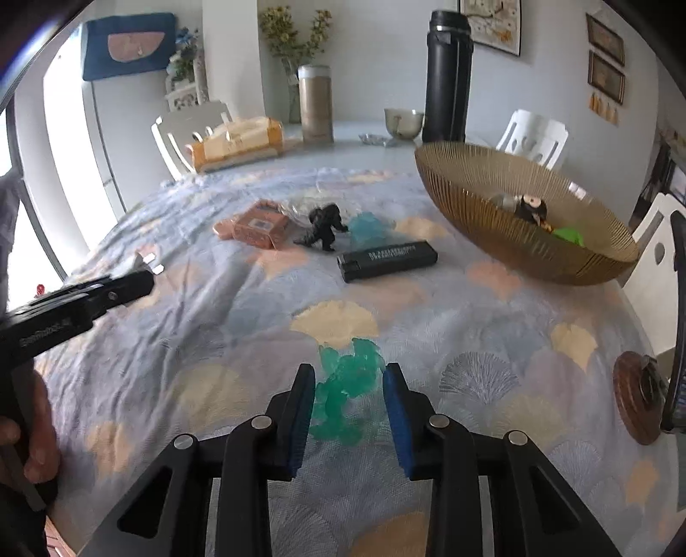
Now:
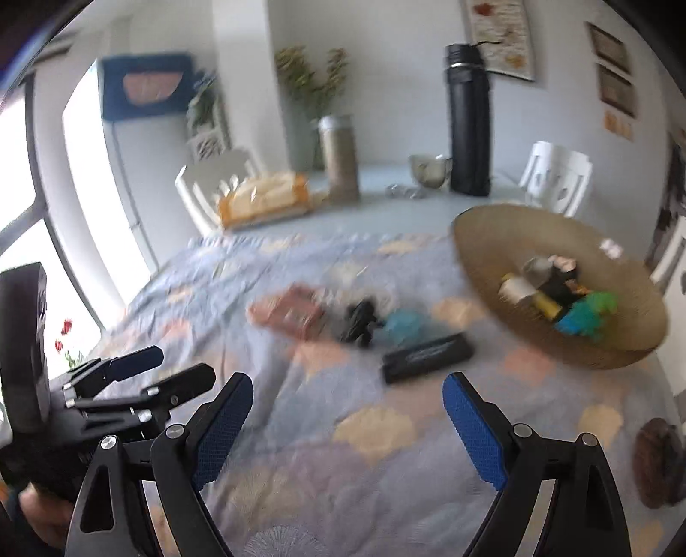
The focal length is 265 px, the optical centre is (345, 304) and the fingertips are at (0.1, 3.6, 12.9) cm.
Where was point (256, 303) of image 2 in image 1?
[222, 220]
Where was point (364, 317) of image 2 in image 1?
[325, 221]
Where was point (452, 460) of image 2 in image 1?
[418, 352]
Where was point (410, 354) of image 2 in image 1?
[372, 253]
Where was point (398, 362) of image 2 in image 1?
[360, 260]
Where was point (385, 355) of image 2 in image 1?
[346, 253]
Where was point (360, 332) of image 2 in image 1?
[321, 235]
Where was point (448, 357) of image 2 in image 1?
[411, 259]
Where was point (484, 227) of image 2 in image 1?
[451, 158]
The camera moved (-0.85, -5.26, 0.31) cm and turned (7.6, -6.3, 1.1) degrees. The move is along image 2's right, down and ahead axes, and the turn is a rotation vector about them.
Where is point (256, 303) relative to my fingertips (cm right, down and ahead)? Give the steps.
Match in image 1: (222, 220)
Lens distortion: too large to triangulate
Depth by eye ≈ 28.2 cm
Right of the camera ≈ -9.9 cm
Down from the camera ≈ 0.0 cm
From the fingertips = (right, down, depth) - fingertips = (-9.9, 0.0, 28.2) - (0.1, 3.6, 12.9) = (-10.0, -3.6, 15.3) cm
Between the fingers? no
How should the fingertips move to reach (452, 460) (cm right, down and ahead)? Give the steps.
Match in image 1: (418, 352)
Lens distortion: too large to triangulate
Depth by eye ≈ 13.9 cm
Right of the camera ≈ 6.9 cm
Down from the camera ≈ 10.1 cm
From the fingertips = (right, down, depth) - fingertips = (6.9, 10.1, 13.9) - (0.1, 3.6, 12.9) = (6.8, 6.5, 1.0) cm
Between the fingers? no
